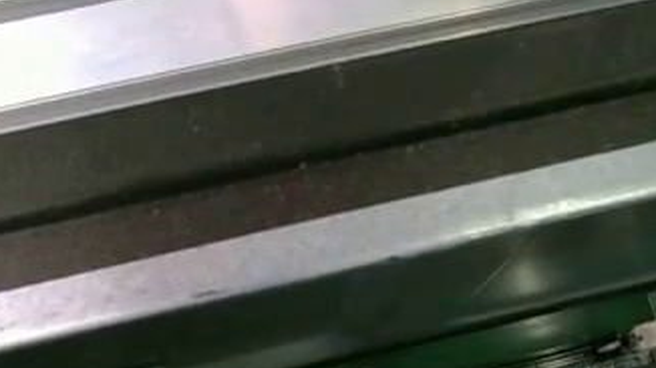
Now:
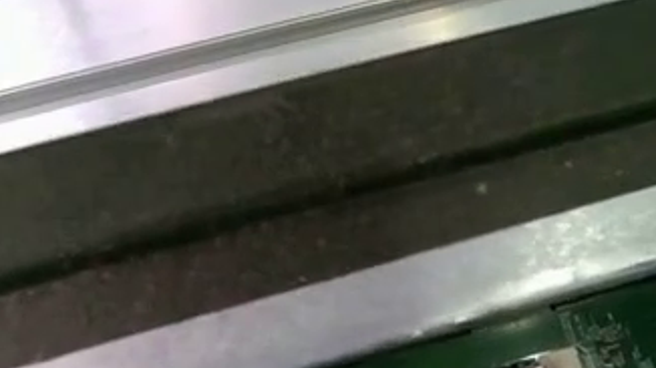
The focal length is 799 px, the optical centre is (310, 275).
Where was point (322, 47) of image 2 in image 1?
hidden
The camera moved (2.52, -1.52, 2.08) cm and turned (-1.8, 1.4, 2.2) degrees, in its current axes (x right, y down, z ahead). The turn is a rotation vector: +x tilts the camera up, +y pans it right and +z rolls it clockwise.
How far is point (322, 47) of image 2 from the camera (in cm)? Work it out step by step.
In image 1: hidden, so can't triangulate
Depth ≈ 24.1 cm
